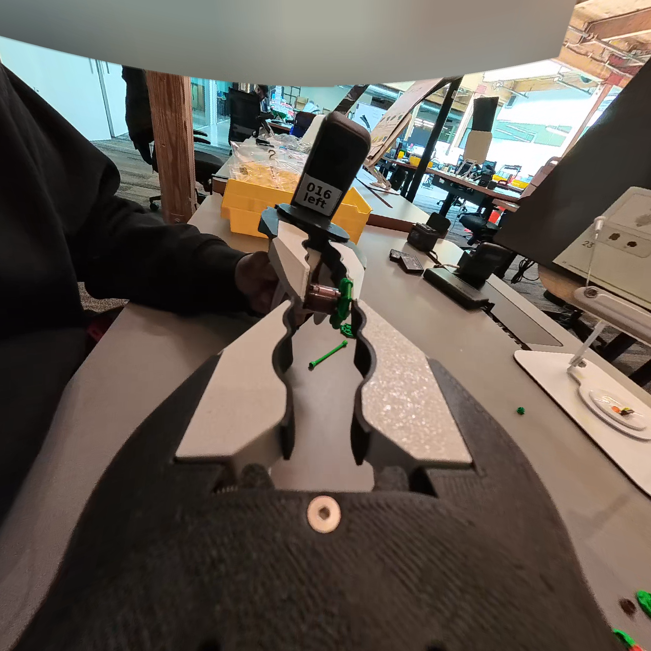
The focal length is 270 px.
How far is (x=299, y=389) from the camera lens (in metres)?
0.282

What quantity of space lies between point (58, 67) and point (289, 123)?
2.621 metres

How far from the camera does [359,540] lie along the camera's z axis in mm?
47

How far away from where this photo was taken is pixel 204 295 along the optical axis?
32.4 centimetres

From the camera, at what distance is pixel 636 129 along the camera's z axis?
309 millimetres

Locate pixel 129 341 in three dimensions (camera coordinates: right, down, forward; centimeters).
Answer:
(-20.2, 1.6, 28.1)

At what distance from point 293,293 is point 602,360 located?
23.96 inches

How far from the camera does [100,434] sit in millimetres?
206

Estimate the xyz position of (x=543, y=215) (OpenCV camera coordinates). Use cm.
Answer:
(28.1, -14.1, 35.2)

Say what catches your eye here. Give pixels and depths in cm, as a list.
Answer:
- yellow bin (246,208): 52.4 cm
- white stand (563,380): 39.8 cm
- green rod (327,354): 32.9 cm

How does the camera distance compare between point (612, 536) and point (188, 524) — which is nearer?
point (188, 524)

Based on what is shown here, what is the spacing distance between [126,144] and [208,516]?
17.611 ft

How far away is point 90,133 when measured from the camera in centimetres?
351.9

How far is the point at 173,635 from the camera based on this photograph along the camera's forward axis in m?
0.038

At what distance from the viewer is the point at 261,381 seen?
83mm

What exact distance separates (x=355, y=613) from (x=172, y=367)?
0.275 meters

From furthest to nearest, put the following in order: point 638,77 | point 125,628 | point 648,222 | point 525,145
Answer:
point 525,145 > point 638,77 > point 648,222 > point 125,628

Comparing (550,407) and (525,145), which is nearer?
(550,407)
